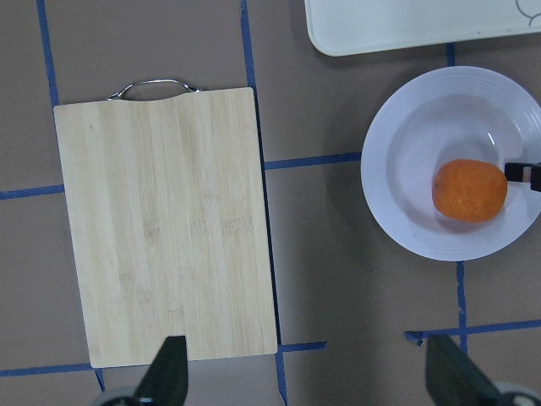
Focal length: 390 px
Question: So how far away from us is pixel <127, 170> in this picture (cm)?
Answer: 47.9 cm

Question: Quick one: depth of pixel <217, 209> (cm)?
Answer: 48.4 cm

Question: Tell me how far into the scene pixel <305, 358> sits, measured from the camera. (in cm)
Answer: 51.3 cm

Question: Between pixel <305, 358> and pixel <127, 170>, what's the distance (cm)?
Answer: 33.0 cm

Question: What's the camera's distance to pixel <310, 324> (cm)?
Answer: 50.8 cm

Question: Need depth of pixel <212, 309> from the camera. (in cm)
Answer: 49.8 cm

Question: What is the depth value of pixel <365, 381> (cm)?
Answer: 51.7 cm

Question: From the viewpoint of this shot, is pixel <396, 111> under 70 cm away? Yes or no?
Answer: yes

